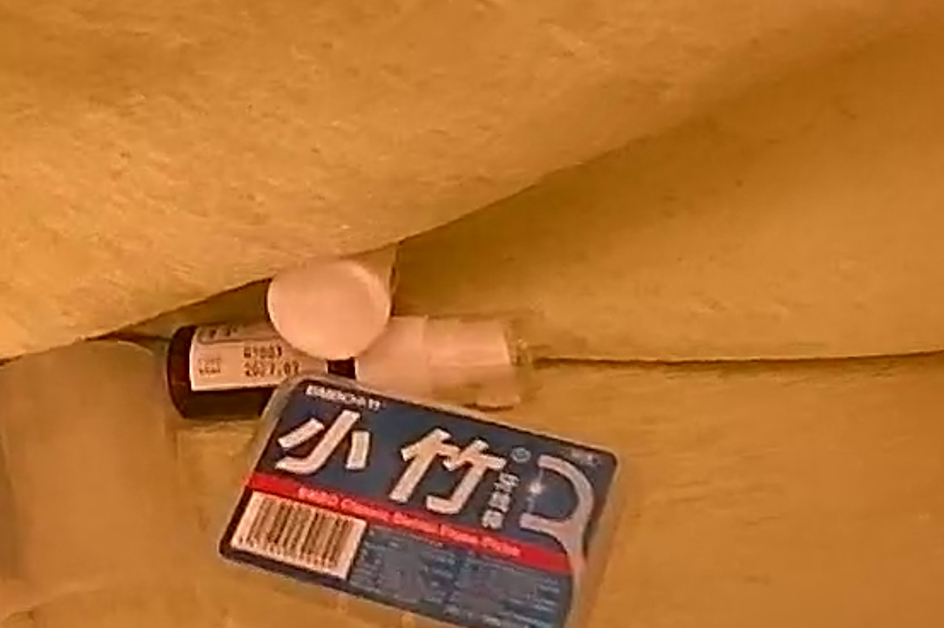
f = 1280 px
<question>If the blue dental floss box @ (420, 528) were picked up and set down at the small brown bottle, which way would it have moved across the image: left or right?</question>
<answer>Left</answer>
<question>Would the gripper, opening to 20 mm, be wide enough for the blue dental floss box @ (420, 528)?</question>
<answer>Nope</answer>
<question>Using the small brown bottle as the origin, is the blue dental floss box @ (420, 528) up or down along the image's vertical axis?</question>
<answer>Down</answer>
